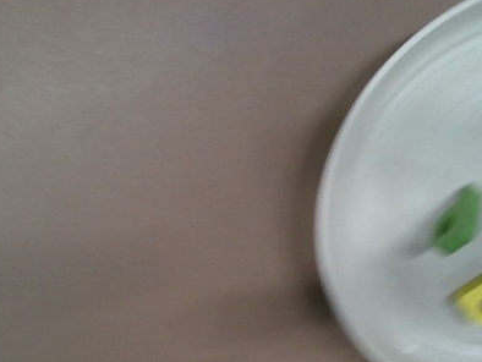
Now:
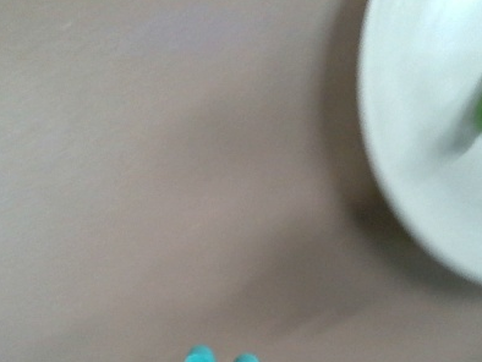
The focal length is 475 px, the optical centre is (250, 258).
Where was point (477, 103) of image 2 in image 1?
[441, 217]
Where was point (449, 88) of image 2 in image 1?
[418, 197]
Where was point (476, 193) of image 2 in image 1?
[416, 294]
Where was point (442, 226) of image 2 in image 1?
[372, 314]
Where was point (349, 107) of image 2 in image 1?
[324, 185]
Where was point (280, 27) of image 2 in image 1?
[281, 101]
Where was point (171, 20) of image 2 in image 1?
[189, 69]
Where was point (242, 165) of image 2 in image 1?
[217, 207]
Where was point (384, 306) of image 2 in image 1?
[308, 361]
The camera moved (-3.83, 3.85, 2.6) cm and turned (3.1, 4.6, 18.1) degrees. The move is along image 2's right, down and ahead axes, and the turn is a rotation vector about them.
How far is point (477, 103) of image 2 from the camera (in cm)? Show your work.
Match in image 1: (441, 217)
Lens distortion: small
Corrected for the turn = (441, 217) rotated by (-3.1, -4.6, -18.1) degrees = (380, 194)
Shift in x = 380 − 477 = -97 px
Pixels from centre = 380 − 250 = 130 px
Depth = (focal length × move right − pixels from centre × move ahead) / shift = (475 × (-3.83) − 130 × 2.6) / (-97) = (-1819.25 − 338) / (-97) = -2157.25 / (-97) = 22.2 cm
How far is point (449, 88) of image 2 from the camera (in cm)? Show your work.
Match in image 1: (418, 197)
Lens distortion: small
Corrected for the turn = (418, 197) rotated by (-3.1, -4.6, -18.1) degrees = (353, 182)
Shift in x = 353 − 449 = -96 px
Pixels from centre = 353 − 250 = 103 px
Depth = (focal length × move right − pixels from centre × move ahead) / shift = (475 × (-3.83) − 103 × 2.6) / (-96) = (-1819.25 − 267.8) / (-96) = -2087.05 / (-96) = 21.7 cm
